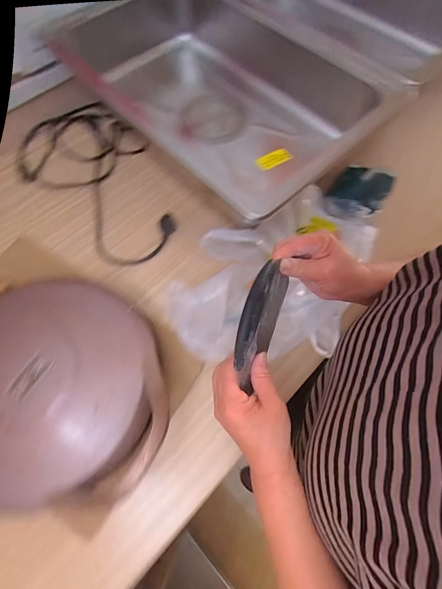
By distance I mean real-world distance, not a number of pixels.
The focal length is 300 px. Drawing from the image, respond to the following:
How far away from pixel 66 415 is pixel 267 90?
2.181ft

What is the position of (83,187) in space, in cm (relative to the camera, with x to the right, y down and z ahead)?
(-26.9, -20.9, 57.9)

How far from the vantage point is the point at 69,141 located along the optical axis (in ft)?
2.165

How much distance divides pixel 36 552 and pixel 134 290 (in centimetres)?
37.5

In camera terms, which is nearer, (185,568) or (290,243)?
(290,243)

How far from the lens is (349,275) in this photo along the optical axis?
0.333 metres

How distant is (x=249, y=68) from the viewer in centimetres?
64.9

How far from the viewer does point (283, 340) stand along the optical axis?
0.448 meters

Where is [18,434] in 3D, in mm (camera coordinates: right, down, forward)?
(-229, 158, 335)

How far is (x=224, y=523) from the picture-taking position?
1116 mm

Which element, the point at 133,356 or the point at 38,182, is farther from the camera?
the point at 38,182

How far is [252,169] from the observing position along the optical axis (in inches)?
21.29

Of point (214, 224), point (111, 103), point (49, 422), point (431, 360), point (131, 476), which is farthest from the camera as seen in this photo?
point (214, 224)

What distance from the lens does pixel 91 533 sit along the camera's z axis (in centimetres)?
38.6

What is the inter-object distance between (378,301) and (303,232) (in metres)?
0.222

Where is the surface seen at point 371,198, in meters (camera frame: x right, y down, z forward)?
(0.298, -0.191, 0.588)

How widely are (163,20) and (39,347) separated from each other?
75.7 cm

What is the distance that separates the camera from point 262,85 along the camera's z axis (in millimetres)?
599

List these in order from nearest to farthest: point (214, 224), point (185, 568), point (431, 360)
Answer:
point (431, 360) < point (214, 224) < point (185, 568)

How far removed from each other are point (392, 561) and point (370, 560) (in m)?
0.019

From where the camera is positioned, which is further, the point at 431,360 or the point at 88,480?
the point at 88,480

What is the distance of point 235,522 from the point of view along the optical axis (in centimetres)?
111.8

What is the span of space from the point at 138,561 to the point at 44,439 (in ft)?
0.679
